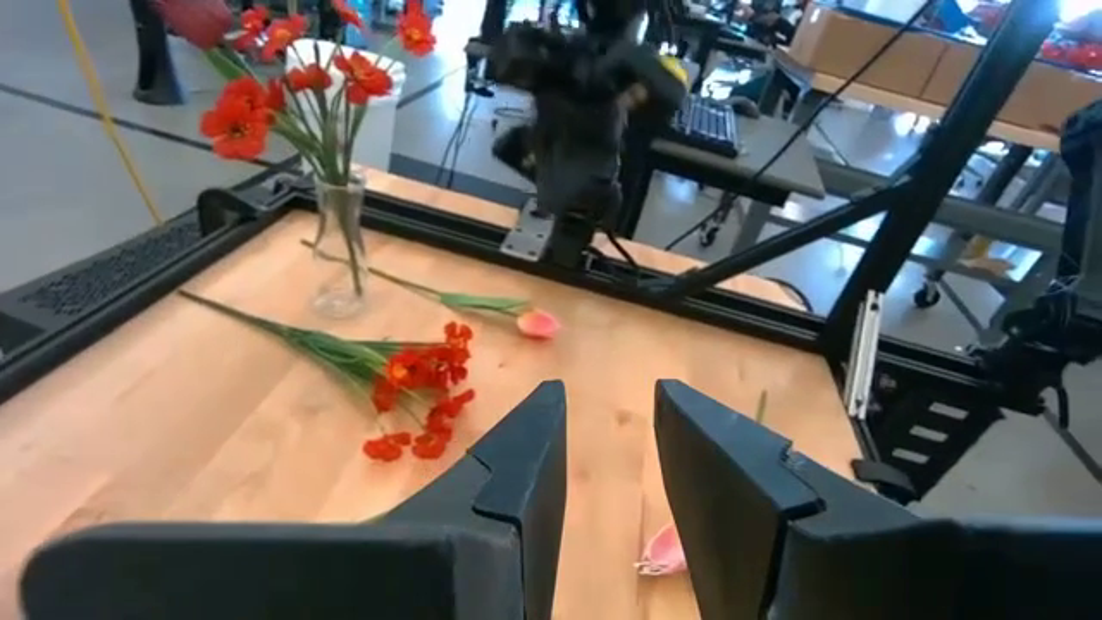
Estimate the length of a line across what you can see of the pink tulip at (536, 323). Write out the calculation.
Physical size ~ 4.7 cm
Edge pixels: (517, 323), (560, 323)
Size in the image = 560 - 517 = 43 px
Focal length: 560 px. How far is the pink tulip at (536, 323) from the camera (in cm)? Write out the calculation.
Depth = focal length * physical size / size in the image = 560 * 4.7 / 43 = 61.2 cm
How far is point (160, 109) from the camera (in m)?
3.12
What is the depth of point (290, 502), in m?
0.40
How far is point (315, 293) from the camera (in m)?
0.59
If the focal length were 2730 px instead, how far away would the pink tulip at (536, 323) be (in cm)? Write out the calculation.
Depth = focal length * physical size / size in the image = 2730 * 4.7 / 43 = 298.4 cm
